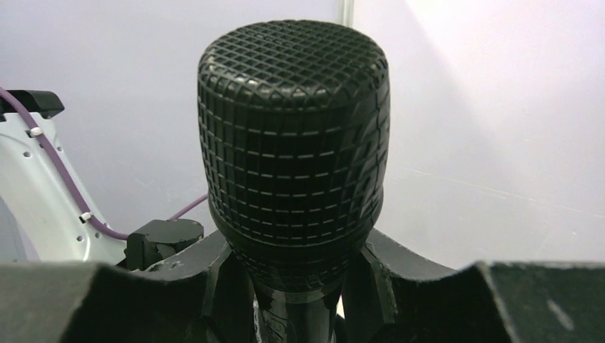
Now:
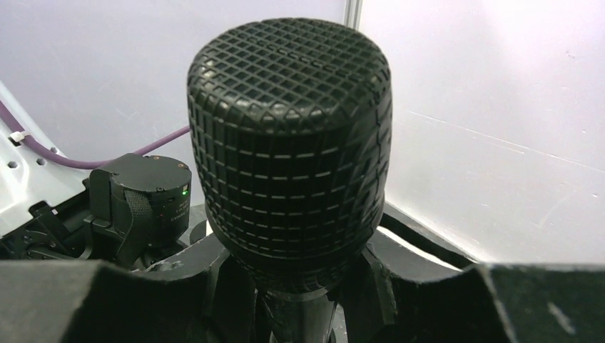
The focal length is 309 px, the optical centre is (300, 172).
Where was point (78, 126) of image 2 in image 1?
[101, 195]
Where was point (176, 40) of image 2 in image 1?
[190, 117]
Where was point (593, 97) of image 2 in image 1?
[552, 146]
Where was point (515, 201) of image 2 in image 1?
[506, 243]
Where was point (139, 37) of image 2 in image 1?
[159, 117]
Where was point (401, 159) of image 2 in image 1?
[397, 211]
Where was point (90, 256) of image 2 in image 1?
hidden
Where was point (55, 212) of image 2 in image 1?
hidden
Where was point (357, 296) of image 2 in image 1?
on the gripper
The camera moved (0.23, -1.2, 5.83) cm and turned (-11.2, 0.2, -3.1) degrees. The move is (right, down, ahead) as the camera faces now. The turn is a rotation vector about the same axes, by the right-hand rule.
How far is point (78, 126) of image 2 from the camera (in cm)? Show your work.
Match in image 1: (101, 195)
Lens distortion: small
Corrected for the turn = (101, 195) rotated by (11.2, -0.2, 3.1) degrees = (99, 123)
Shift in x = 99 - 78 = 21 px
Pixels from centre = 99 - 300 = -201 px
Depth = (focal length × move right - pixels from centre × move ahead) / shift = (309 × 0.23 - (-201) × 5.83) / 21 = (71.07 - (-1171.83)) / 21 = 1242.9 / 21 = 59.2 cm
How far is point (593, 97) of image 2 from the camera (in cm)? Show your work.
Match in image 1: (552, 146)
Lens distortion: small
Corrected for the turn = (552, 146) rotated by (11.2, -0.2, 3.1) degrees = (561, 98)
Shift in x = 561 - 593 = -32 px
Pixels from centre = 561 - 300 = 261 px
Depth = (focal length × move right - pixels from centre × move ahead) / shift = (309 × 0.23 - 261 × 5.83) / (-32) = (71.07 - 1521.63) / (-32) = -1450.56 / (-32) = 45.3 cm
